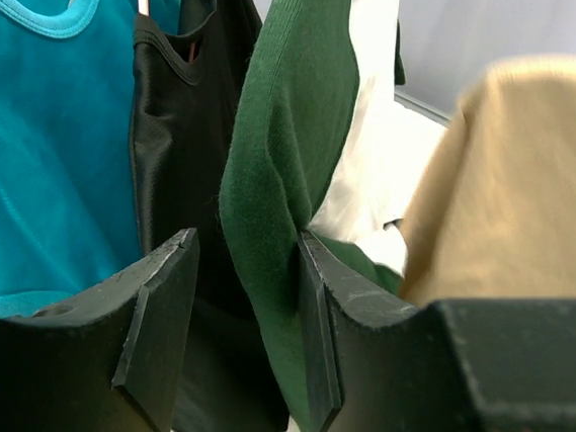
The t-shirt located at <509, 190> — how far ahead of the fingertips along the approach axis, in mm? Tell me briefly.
Close to 76 millimeters.

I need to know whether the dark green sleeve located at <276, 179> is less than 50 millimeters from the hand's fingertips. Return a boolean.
True

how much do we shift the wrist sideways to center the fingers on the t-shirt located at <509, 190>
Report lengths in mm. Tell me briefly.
Around 162 millimeters right.

